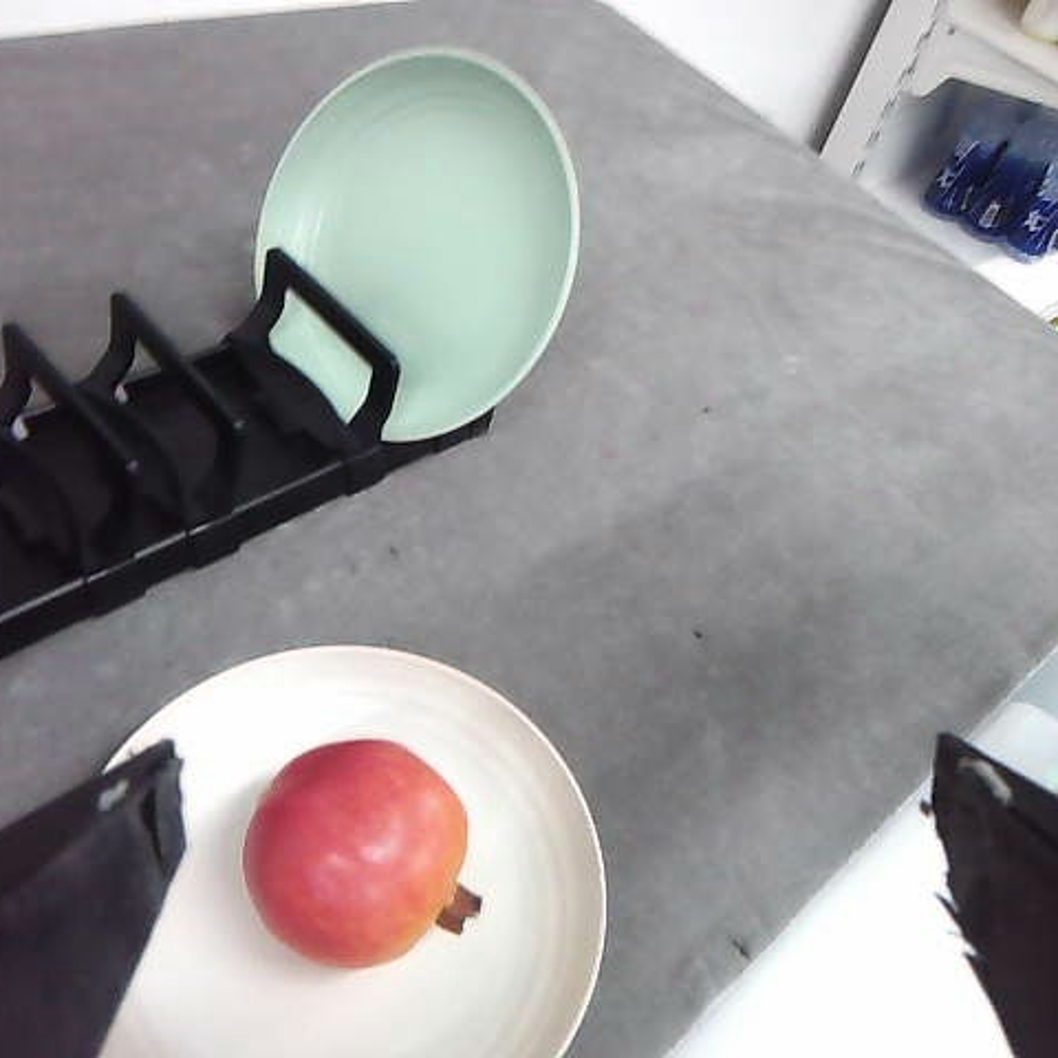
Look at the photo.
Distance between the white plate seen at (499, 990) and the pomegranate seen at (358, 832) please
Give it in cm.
9.7 centimetres.
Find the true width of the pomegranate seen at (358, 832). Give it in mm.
77 millimetres.
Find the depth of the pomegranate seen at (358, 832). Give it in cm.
34.3 centimetres.
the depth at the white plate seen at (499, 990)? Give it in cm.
38.6 centimetres.
